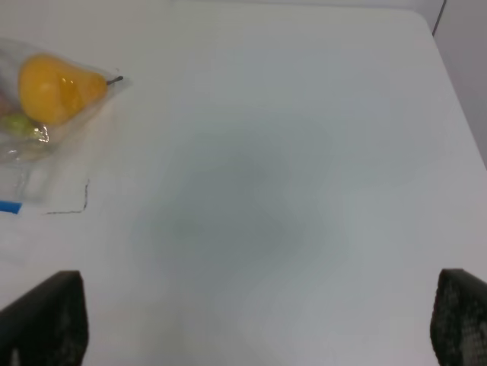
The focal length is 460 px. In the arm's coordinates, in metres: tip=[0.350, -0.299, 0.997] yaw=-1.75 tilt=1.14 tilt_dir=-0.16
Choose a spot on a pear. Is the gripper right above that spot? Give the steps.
Pear: pixel (54, 88)
Going straight down, the gripper lands: below the image
Error right in the image ≈ -0.197 m
Error up in the image ≈ 0.343 m
Image right, in the arm's axes = (cos(yaw), sin(yaw)) = (cos(-1.75), sin(-1.75)) = (-0.178, -0.984)
Image up, in the arm's axes = (-sin(yaw), cos(yaw)) = (0.984, -0.178)
Move = error right × image right + error up × image up = -0.197 × (-0.178, -0.984) + 0.343 × (0.984, -0.178) = (0.373, 0.133) m
Target = tip + move = (0.350, -0.299) + (0.373, 0.133) = (0.723, -0.166) m
Distance to move = √(0.373² + 0.133²) = 0.396 m
Lined up (within 0.02 m)? 0.396 ≥ 0.02, so no
